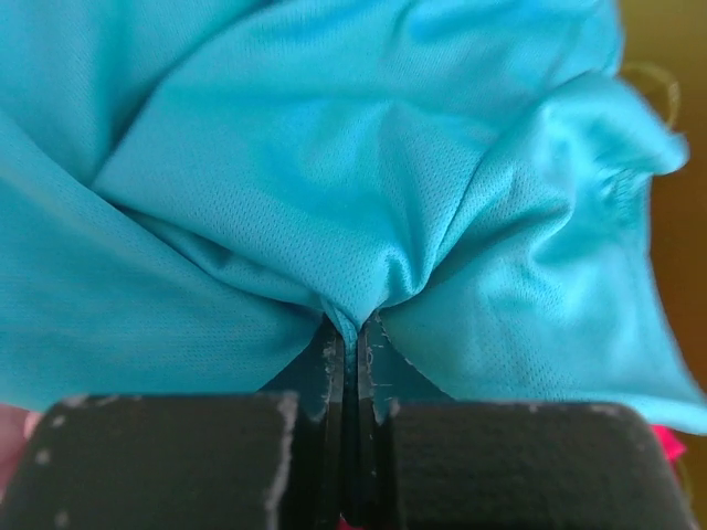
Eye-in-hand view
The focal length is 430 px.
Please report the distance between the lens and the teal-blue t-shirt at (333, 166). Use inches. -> 5.1 inches, roughly.
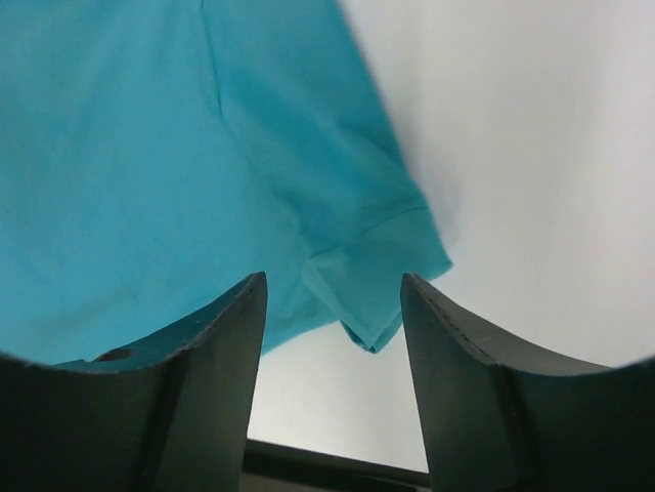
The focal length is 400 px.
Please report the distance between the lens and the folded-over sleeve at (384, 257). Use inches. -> 9.7 inches, roughly.
